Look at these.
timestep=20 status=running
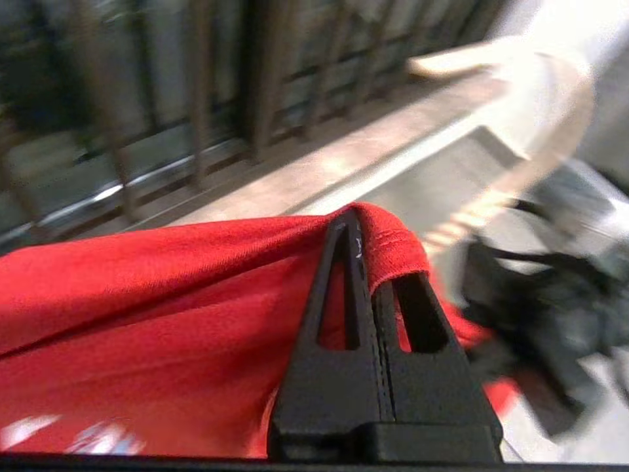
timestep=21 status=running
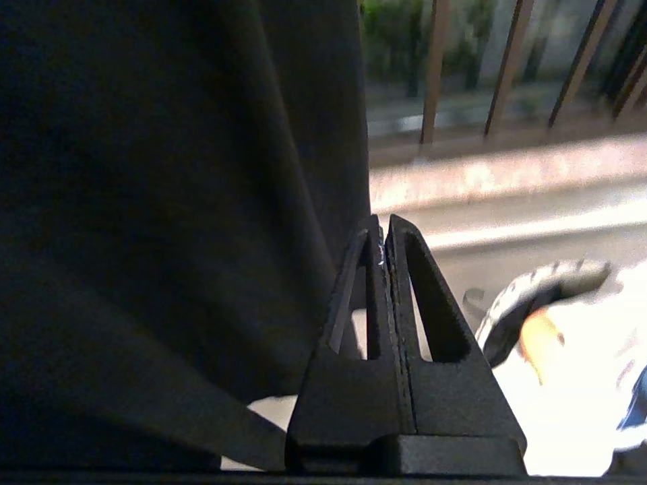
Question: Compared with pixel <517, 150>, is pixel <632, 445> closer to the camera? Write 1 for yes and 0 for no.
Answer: 1

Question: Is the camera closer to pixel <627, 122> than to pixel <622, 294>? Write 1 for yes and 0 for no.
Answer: 0

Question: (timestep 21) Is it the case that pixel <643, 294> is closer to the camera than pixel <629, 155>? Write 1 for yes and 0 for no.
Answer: 1

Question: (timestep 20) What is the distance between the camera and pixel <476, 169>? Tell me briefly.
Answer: Pixel <476, 169> sits about 1663 millimetres away.

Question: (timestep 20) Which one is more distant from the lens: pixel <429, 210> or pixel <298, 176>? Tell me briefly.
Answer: Pixel <429, 210>, by depth.

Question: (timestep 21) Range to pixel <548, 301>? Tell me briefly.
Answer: 712 millimetres or so.

